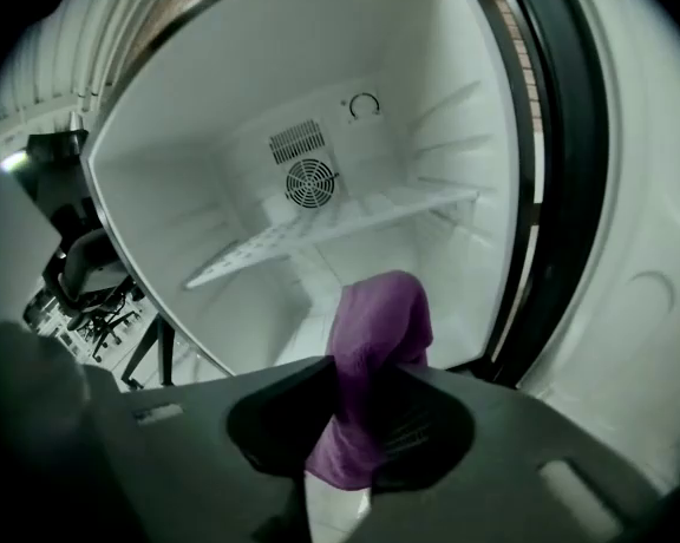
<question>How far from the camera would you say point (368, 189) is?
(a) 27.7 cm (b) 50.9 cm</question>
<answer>a</answer>
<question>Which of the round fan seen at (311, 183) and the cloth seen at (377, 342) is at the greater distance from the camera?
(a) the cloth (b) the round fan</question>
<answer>b</answer>
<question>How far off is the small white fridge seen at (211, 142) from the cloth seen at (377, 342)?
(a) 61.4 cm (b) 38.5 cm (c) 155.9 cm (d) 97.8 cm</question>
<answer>b</answer>
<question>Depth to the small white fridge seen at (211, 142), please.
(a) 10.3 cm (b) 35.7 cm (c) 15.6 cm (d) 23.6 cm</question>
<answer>d</answer>
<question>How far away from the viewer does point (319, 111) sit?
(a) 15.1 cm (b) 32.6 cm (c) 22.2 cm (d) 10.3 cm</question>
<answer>c</answer>
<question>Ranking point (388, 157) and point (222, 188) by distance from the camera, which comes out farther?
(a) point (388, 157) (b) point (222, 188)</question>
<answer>b</answer>
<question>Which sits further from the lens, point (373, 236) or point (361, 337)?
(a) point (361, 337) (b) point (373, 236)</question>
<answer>b</answer>
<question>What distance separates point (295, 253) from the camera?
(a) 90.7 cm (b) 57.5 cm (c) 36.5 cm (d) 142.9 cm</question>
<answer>c</answer>
